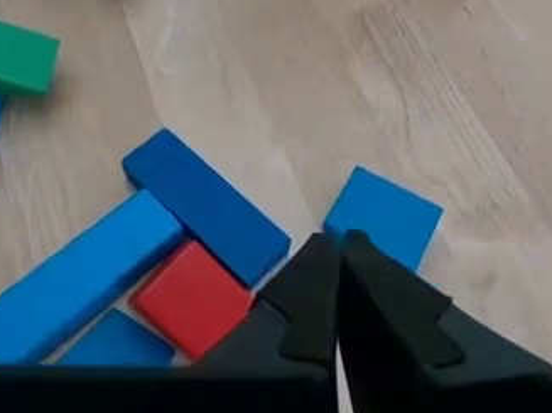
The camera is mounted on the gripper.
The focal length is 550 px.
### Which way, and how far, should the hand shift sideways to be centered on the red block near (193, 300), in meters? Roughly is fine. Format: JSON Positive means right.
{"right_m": -0.04}

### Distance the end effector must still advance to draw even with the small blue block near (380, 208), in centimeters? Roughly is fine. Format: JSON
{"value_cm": 9}

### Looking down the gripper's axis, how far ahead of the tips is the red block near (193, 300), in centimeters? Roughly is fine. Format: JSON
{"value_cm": 6}

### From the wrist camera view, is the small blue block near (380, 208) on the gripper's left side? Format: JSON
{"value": false}

